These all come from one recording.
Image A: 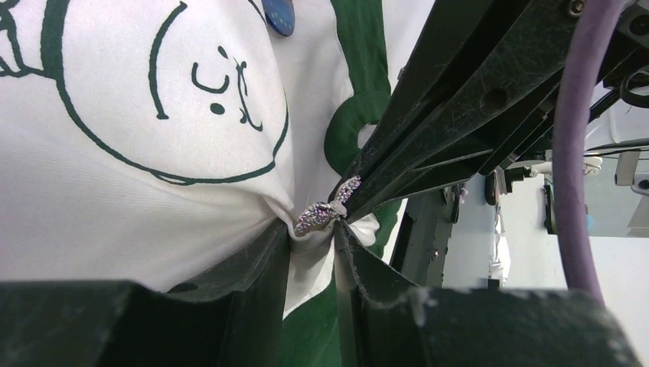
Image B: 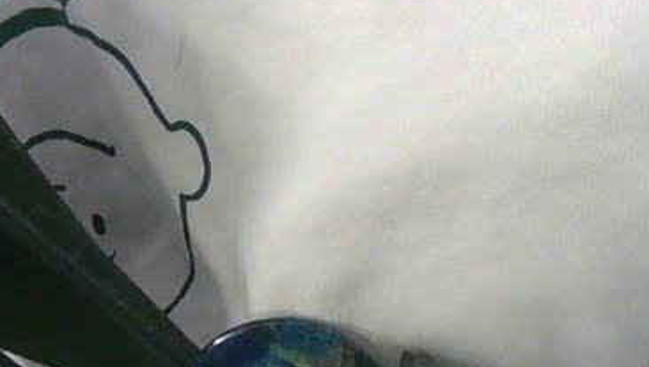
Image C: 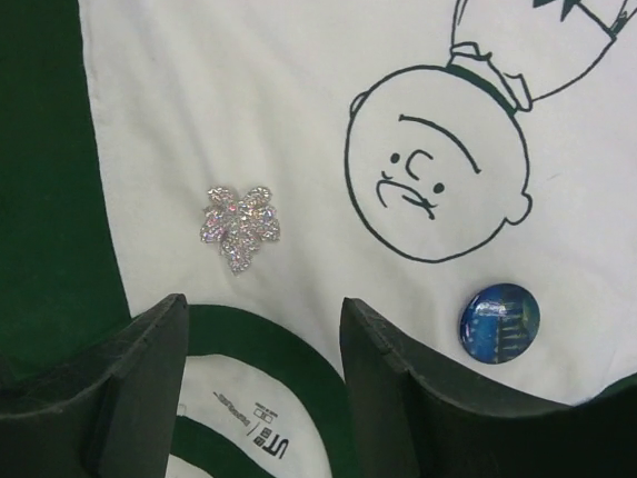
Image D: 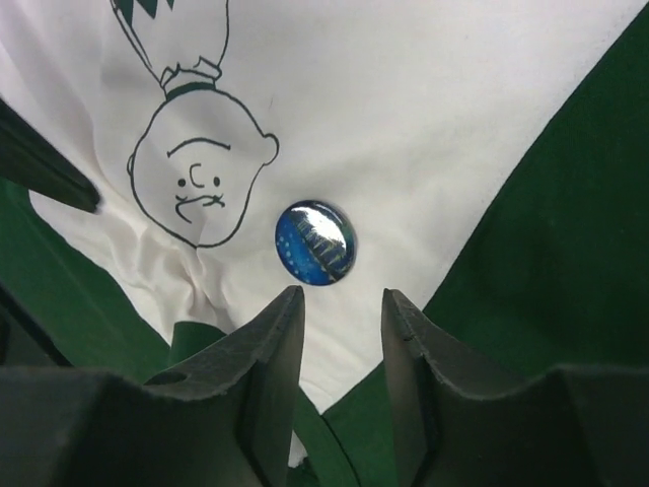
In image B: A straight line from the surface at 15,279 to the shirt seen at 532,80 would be 10.8cm long.
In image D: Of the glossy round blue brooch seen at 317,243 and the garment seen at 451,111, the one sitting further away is the glossy round blue brooch.
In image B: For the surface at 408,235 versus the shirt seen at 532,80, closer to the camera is the shirt seen at 532,80.
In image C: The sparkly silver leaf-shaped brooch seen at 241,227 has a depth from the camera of 23.3cm.
